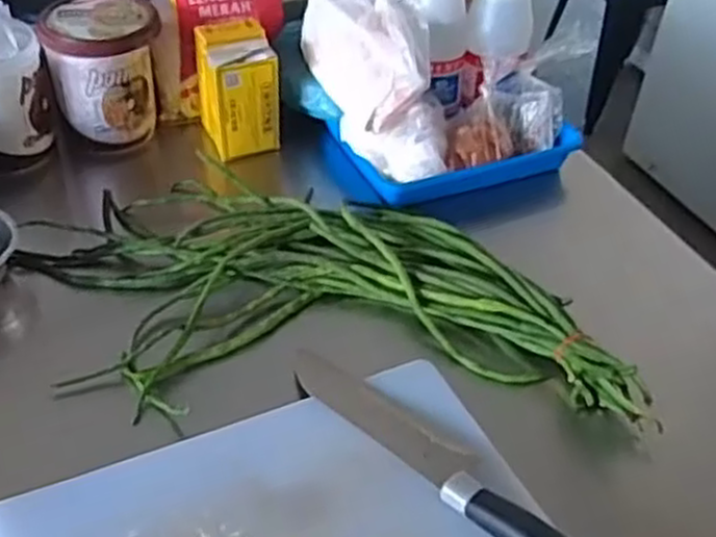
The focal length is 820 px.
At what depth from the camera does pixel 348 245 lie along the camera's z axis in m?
0.759

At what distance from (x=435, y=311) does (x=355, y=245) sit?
0.330ft

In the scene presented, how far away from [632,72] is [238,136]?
1.827 meters

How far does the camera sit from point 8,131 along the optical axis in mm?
819

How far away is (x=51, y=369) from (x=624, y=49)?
7.324 feet

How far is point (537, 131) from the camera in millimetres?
886

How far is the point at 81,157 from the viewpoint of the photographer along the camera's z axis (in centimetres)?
93.7

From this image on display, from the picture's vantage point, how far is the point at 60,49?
82.5 centimetres

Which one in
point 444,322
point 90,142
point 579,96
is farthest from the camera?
point 579,96

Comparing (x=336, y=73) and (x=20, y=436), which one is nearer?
(x=20, y=436)

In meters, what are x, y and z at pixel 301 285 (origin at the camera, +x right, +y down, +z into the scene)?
(-0.051, 0.016, 0.738)

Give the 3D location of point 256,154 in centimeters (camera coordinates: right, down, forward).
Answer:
(-11.3, -12.7, 90.7)

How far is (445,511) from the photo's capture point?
1.843 ft

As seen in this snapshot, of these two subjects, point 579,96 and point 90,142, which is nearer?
point 90,142

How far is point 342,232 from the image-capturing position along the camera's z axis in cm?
77.7

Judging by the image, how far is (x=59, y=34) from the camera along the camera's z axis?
0.820 m

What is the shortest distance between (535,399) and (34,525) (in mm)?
392

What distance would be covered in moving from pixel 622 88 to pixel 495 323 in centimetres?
192.7

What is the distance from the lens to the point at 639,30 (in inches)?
100.37

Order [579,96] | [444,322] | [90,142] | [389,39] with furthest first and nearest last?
[579,96] → [90,142] → [389,39] → [444,322]

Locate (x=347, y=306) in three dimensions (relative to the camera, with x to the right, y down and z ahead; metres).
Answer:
(-0.010, 0.035, 0.755)

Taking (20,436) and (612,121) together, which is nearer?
(20,436)

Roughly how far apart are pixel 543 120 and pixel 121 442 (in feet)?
1.814
